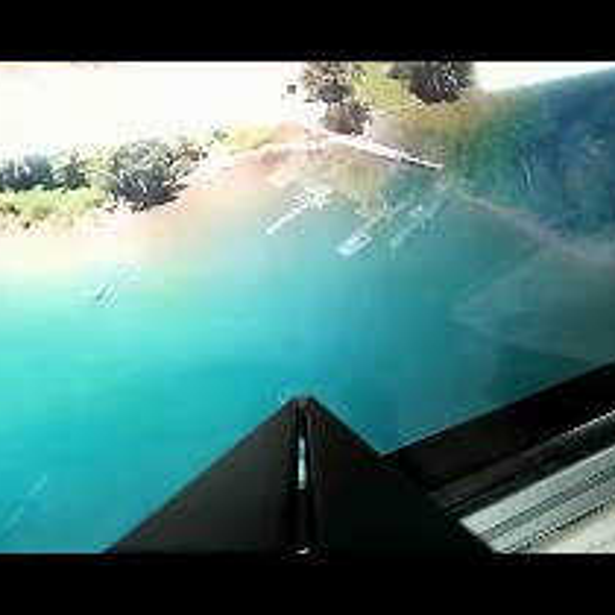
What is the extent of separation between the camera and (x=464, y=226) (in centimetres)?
48.4

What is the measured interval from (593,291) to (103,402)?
367mm

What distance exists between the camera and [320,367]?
0.43 meters

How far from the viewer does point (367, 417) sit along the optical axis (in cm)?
44.2

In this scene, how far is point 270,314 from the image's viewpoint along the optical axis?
420mm

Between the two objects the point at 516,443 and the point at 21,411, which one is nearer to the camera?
the point at 21,411

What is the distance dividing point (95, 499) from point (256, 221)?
18.2 cm

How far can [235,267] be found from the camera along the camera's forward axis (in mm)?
413

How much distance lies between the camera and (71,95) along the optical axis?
1.245ft

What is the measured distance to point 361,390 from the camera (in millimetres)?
441

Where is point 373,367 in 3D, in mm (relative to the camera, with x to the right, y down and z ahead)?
(42, 38, 446)

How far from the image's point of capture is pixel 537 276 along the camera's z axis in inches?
20.12

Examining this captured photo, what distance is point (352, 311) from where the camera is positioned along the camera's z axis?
44.3 centimetres

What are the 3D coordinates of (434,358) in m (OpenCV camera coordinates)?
(0.084, 0.034, 0.467)

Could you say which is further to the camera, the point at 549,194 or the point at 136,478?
the point at 549,194

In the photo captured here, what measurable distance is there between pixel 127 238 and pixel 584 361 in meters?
0.34

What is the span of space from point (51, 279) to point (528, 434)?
33.8cm

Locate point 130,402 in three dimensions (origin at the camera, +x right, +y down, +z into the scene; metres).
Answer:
(-0.097, 0.052, 0.382)

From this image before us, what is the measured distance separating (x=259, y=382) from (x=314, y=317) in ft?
0.17

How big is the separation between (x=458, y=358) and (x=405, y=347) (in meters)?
0.04
